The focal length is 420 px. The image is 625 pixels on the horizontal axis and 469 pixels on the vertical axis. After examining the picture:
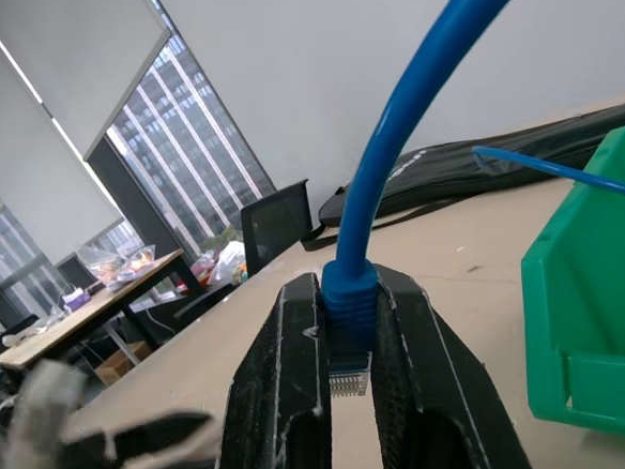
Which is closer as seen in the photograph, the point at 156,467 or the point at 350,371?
the point at 350,371

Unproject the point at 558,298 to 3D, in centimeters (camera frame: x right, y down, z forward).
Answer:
(9.7, 2.5, 16.7)

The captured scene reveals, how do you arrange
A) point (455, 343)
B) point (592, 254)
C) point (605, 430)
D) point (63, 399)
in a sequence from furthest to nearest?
1. point (63, 399)
2. point (592, 254)
3. point (605, 430)
4. point (455, 343)

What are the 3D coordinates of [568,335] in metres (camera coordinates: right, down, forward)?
(0.099, 0.039, 0.163)

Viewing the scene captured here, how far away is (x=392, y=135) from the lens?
64 mm

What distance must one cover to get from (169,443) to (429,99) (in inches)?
11.75

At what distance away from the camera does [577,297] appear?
6.84 inches

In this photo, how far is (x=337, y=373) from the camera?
87mm

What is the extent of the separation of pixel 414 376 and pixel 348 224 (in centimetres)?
2.7

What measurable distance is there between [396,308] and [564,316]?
0.127 m

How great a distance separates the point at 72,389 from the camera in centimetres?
24.8

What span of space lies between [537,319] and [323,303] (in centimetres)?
12.0

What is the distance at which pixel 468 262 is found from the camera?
36.0 centimetres

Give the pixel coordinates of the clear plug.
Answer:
(349, 381)

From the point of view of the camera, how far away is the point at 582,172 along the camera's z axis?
201 millimetres

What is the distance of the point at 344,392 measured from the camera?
0.293 ft

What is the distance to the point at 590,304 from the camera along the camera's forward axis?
176 millimetres

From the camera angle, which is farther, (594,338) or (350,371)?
(594,338)
